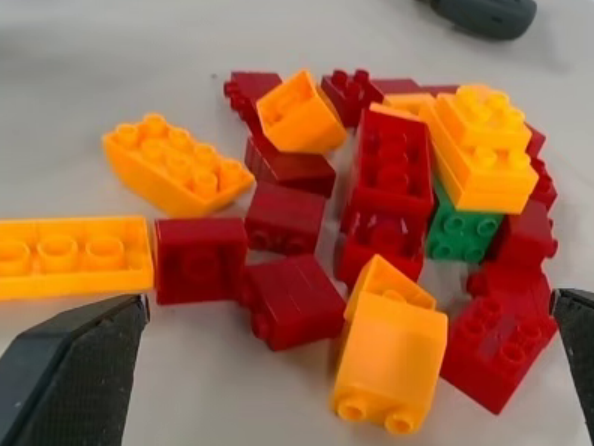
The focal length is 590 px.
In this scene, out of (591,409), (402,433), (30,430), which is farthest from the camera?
(402,433)

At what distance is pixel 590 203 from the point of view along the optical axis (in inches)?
12.58

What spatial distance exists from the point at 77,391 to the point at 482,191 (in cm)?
18.8

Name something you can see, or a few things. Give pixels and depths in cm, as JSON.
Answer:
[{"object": "green block", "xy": [464, 232], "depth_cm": 24.5}, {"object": "stacked orange brick", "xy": [485, 153], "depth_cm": 22.8}]

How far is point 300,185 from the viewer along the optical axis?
0.260 metres

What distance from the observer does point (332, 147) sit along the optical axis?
0.279 m

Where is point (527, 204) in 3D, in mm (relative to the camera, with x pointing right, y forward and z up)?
(99, 250, 8)

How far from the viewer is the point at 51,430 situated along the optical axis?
0.218 ft

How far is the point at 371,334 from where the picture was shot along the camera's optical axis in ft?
0.580

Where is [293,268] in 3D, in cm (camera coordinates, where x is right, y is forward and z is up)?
(-0.1, 21.0, -1.6)

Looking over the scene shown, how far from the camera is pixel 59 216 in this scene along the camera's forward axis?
0.765 feet

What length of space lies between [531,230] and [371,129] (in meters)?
0.078

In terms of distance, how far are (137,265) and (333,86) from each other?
6.46 inches

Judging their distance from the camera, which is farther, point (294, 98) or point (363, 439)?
point (294, 98)

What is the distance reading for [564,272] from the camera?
0.273 m

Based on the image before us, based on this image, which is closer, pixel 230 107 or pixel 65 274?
pixel 65 274

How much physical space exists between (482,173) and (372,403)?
10.0 cm

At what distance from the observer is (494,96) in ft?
0.817
